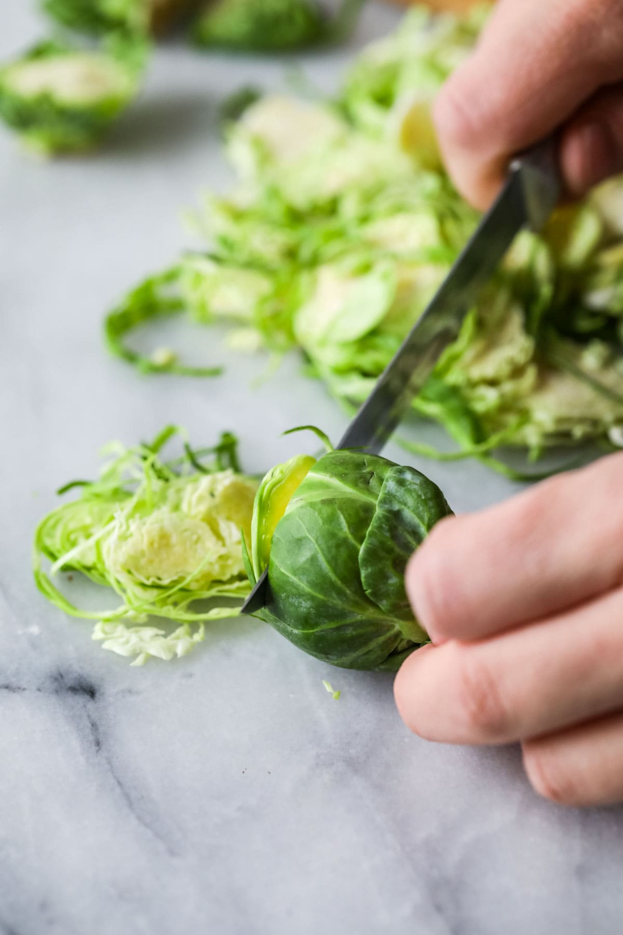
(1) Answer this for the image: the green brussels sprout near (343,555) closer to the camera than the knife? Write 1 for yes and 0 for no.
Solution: 1
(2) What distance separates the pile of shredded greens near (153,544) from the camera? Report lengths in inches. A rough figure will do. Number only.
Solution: 9
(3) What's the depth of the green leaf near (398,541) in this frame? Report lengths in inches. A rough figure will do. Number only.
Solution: 8
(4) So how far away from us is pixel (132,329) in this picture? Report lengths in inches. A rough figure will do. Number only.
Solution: 12
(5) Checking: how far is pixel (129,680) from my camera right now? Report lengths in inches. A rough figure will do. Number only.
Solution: 9
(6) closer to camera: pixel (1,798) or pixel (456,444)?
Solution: pixel (1,798)
